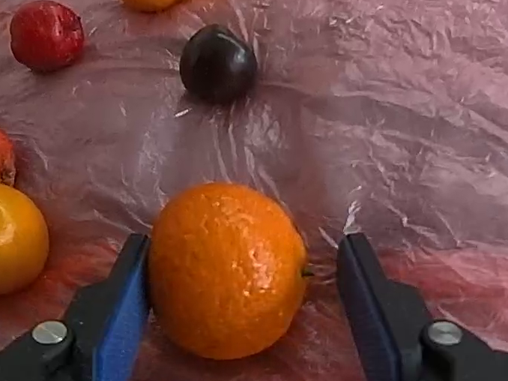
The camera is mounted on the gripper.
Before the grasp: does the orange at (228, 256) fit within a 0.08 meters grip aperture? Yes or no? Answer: Yes.
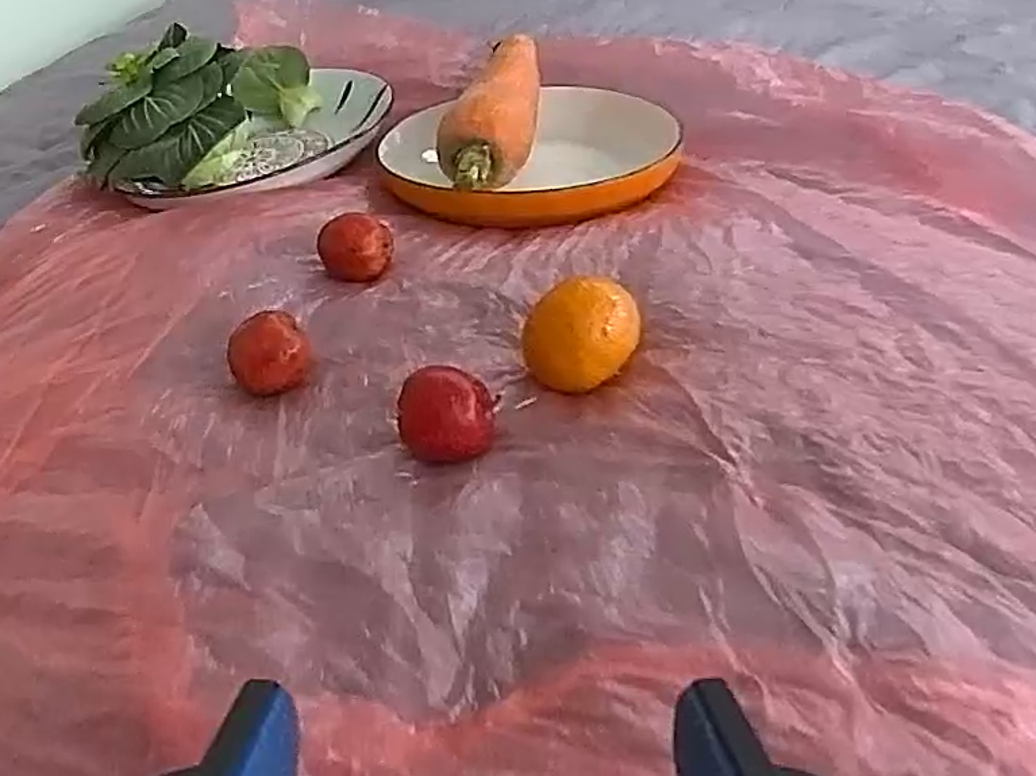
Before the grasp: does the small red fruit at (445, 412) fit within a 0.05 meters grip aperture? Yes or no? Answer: Yes.
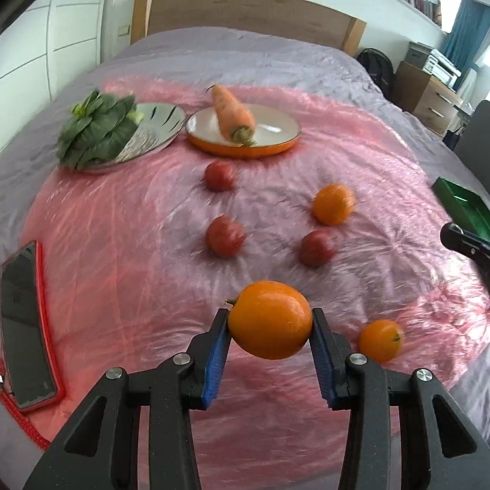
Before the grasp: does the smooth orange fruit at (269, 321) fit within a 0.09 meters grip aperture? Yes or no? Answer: Yes.
